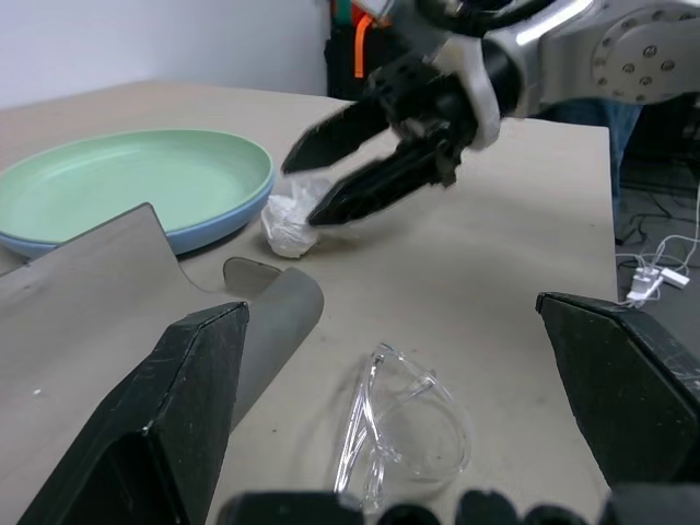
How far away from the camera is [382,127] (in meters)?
0.267

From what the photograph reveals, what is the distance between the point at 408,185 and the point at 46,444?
199 millimetres

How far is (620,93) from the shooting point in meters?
0.227

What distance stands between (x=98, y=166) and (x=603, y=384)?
40.0cm

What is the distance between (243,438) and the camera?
16.1 centimetres

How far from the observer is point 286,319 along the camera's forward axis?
18.8 centimetres

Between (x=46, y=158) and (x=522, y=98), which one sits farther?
(x=46, y=158)

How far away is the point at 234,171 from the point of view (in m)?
0.346

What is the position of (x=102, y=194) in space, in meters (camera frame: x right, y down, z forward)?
(-0.191, -0.055, 0.329)

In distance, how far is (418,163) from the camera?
8.99 inches

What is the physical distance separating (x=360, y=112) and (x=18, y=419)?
0.731ft

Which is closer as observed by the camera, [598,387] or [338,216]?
[598,387]

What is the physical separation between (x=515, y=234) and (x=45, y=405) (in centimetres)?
27.4

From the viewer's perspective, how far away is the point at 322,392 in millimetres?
179

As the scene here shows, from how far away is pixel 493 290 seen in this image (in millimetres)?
236

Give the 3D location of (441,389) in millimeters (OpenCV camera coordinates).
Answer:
(37, 52, 178)

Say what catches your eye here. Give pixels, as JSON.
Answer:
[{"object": "glasses", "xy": [400, 427]}]

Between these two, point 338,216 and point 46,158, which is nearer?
point 338,216
